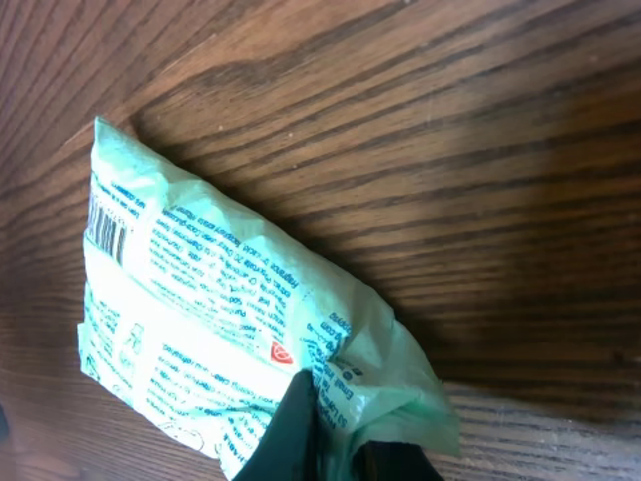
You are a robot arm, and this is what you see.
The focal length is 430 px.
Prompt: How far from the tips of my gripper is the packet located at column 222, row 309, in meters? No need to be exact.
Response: roughly 0.04 meters

